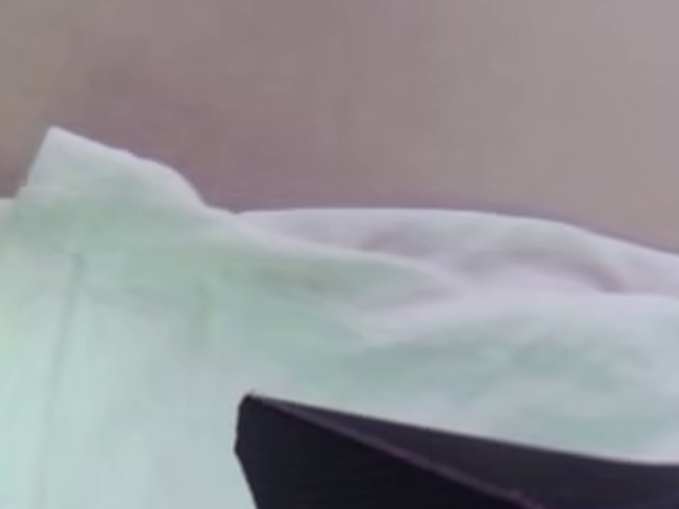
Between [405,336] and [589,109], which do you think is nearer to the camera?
[405,336]

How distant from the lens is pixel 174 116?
8.26 inches

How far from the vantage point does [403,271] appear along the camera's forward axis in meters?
0.248

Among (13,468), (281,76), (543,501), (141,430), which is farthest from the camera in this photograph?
(281,76)

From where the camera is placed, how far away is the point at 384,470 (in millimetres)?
78

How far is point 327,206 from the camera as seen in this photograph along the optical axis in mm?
244

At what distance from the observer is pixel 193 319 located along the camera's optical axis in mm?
197

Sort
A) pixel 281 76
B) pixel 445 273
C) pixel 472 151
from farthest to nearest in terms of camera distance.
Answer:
pixel 472 151, pixel 445 273, pixel 281 76

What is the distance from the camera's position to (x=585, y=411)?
12.62 inches

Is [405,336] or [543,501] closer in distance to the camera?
[543,501]

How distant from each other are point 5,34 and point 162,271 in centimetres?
8.0

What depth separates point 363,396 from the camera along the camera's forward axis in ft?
0.767

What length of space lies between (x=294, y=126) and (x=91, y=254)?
0.085 meters

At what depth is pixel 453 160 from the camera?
0.289 meters

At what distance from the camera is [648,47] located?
1.461 ft

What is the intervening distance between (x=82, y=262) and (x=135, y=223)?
2.0 centimetres

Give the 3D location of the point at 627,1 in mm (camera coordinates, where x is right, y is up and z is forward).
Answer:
(205, 155, 436)

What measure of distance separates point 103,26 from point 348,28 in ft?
0.322

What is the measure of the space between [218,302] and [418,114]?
12.1 cm

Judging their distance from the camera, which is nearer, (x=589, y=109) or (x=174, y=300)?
(x=174, y=300)

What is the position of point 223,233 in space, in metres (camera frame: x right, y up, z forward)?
(-0.034, 0.006, 0.208)

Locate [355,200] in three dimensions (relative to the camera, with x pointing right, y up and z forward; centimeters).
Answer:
(0.6, 1.8, 25.2)

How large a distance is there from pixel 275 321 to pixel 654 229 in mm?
295
